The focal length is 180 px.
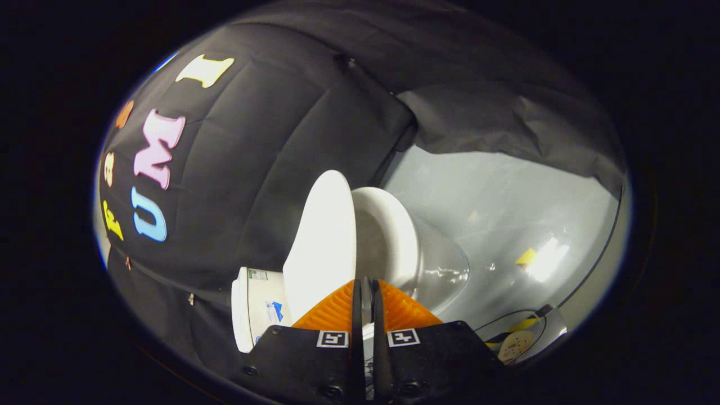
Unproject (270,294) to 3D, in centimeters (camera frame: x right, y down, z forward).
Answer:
(-32.1, 34.6, 48.2)

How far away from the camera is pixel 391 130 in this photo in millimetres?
909

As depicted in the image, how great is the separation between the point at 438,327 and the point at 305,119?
2.695 feet

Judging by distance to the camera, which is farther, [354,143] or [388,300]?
[354,143]

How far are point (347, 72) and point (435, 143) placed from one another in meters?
0.603

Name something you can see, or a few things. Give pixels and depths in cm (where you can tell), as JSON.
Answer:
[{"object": "white toilet lid", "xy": [323, 242]}, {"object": "yellow scrap", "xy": [526, 257]}, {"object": "black cloth booth wall", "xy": [253, 146], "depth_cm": 60.8}, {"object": "round disc", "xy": [514, 343]}, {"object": "tank", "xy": [253, 309], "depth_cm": 38.2}]

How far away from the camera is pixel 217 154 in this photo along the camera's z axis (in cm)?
53.2

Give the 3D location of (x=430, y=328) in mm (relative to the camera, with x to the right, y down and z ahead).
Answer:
(32, 68, 63)

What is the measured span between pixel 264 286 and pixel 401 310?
60.6 centimetres

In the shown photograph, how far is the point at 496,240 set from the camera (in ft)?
1.487

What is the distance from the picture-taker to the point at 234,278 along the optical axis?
882mm

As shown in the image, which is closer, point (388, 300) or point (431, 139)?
point (388, 300)

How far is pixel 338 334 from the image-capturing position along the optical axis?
0.063 metres

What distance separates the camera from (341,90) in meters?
0.642

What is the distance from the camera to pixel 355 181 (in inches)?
38.95

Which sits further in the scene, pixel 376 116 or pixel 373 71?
pixel 376 116

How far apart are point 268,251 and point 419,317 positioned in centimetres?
106.8

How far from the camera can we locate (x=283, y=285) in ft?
1.800
